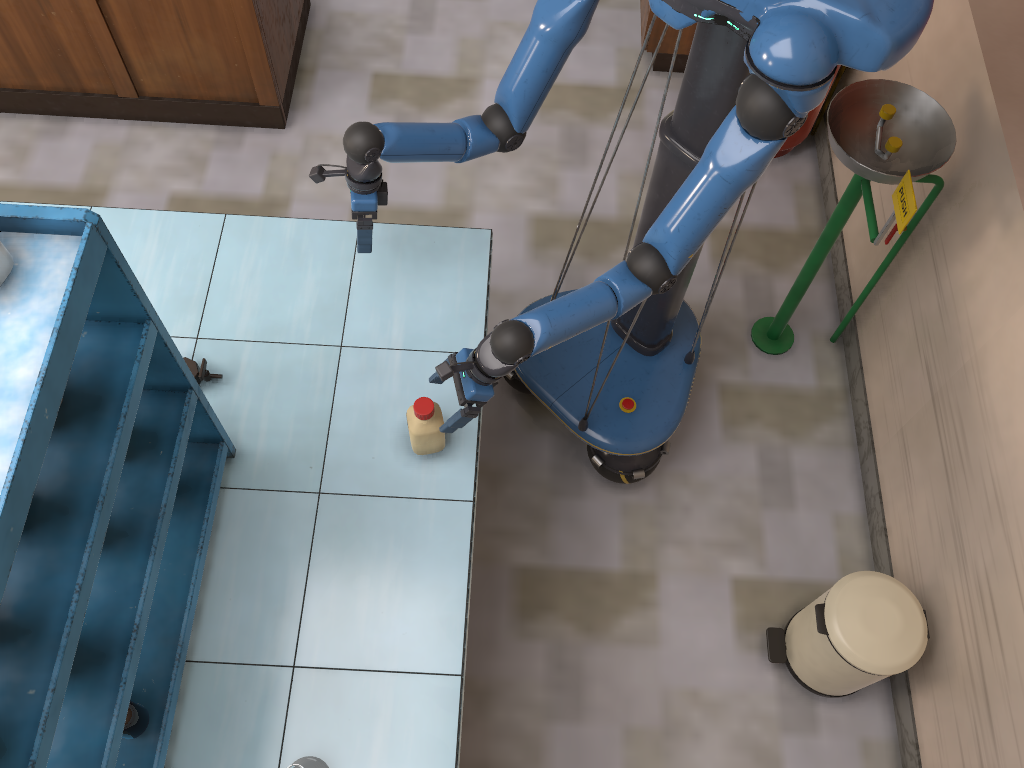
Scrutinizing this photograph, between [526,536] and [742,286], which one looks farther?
[742,286]

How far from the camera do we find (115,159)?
3242mm

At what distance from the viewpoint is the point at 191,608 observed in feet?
5.29

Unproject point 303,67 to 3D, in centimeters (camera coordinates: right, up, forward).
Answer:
(-78.4, 119.0, 347.4)

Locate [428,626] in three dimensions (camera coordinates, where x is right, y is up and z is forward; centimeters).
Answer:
(-15.3, -44.4, 169.1)

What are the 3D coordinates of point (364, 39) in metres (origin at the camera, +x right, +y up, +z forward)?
(-0.567, 1.325, 3.552)

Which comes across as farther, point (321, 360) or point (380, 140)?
point (321, 360)

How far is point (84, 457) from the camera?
126.5 cm

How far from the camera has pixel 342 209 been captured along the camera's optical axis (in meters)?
3.18

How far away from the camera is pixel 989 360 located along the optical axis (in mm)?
2112

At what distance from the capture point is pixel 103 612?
1.39 meters

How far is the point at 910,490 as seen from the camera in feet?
8.13

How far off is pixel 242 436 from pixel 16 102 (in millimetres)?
2169

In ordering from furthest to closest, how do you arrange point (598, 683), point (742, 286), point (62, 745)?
point (742, 286), point (598, 683), point (62, 745)

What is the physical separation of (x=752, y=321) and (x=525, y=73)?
1551mm

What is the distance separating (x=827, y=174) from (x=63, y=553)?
2.82m

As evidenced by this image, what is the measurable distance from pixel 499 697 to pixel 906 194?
1601mm

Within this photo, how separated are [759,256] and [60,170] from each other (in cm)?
243.4

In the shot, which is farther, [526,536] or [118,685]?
[526,536]

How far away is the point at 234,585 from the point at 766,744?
1501 mm

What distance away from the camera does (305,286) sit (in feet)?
6.62

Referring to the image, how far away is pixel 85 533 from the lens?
1.22 m

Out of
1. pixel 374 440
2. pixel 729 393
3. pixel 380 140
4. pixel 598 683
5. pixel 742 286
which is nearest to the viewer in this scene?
pixel 380 140
